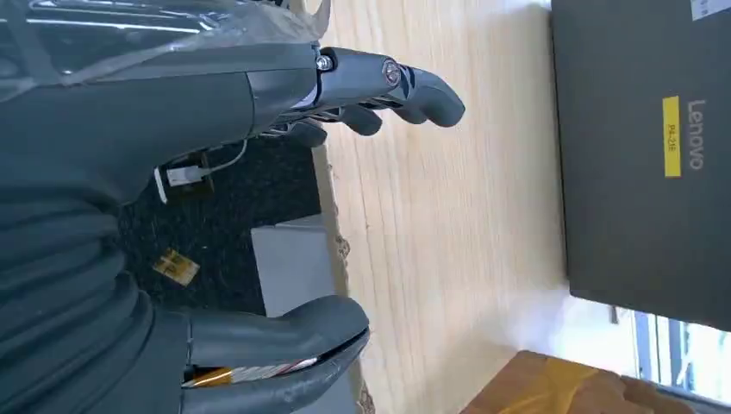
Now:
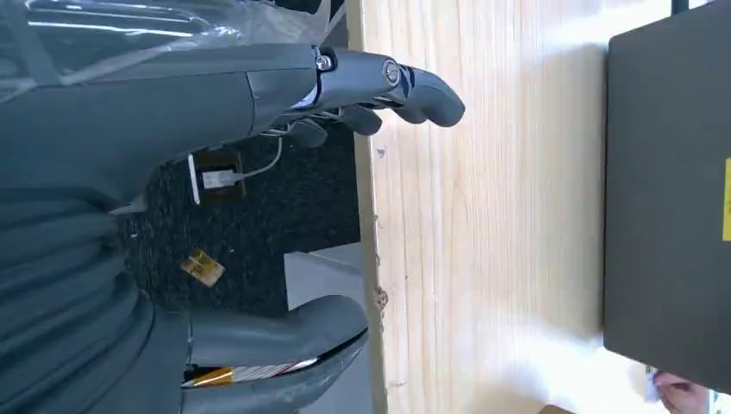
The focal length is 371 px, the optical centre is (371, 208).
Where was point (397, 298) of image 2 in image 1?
[360, 247]
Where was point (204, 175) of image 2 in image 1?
[169, 172]
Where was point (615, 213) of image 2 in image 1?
[570, 164]
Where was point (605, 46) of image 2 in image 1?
[547, 4]
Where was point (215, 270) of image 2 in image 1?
[190, 268]
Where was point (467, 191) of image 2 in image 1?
[422, 143]
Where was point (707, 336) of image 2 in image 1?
[658, 269]
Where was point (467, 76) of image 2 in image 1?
[412, 29]
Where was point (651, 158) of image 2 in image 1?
[598, 107]
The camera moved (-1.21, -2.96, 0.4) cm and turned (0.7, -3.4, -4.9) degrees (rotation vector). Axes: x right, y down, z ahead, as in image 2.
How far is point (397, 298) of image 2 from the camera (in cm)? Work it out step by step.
Match in image 1: (360, 247)
Lens distortion: small
With the camera's turn undone = (360, 247) rotated by (-0.7, 3.4, 4.9) degrees = (379, 251)
Parallax in y = 251 - 298 = -47 px
Pixels from centre = 251 - 208 = 43 px
Depth = (focal length · move down - pixels from centre · move ahead) / parallax = (371 · (-2.96) - 43 · 0.4) / (-47) = (-1098.16 - 17.2) / (-47) = -1115.36 / (-47) = 23.7 cm
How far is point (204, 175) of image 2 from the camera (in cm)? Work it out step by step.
Match in image 1: (169, 172)
Lens distortion: small
With the camera's turn undone = (169, 172) rotated by (-0.7, 3.4, 4.9) degrees = (200, 162)
Parallax in y = 162 - 175 = -13 px
Pixels from centre = 162 - 208 = -46 px
Depth = (focal length · move down - pixels from centre · move ahead) / parallax = (371 · (-2.96) - (-46) · 0.4) / (-13) = (-1098.16 - (-18.4)) / (-13) = -1079.76 / (-13) = 83.1 cm
